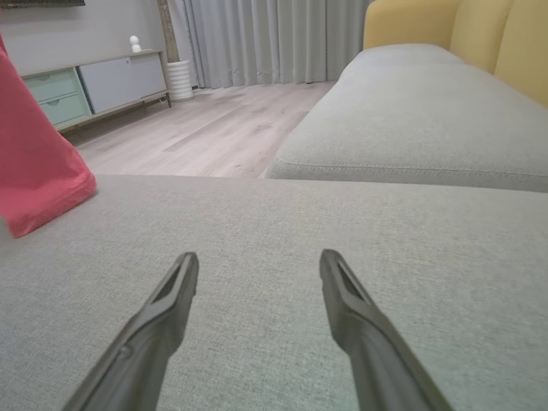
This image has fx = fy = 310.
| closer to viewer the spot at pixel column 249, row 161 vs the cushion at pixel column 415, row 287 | the cushion at pixel column 415, row 287 |
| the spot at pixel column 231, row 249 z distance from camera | 245 millimeters |
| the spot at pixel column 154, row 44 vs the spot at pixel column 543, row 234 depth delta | 3025 millimeters |
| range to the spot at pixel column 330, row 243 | 245 millimeters |
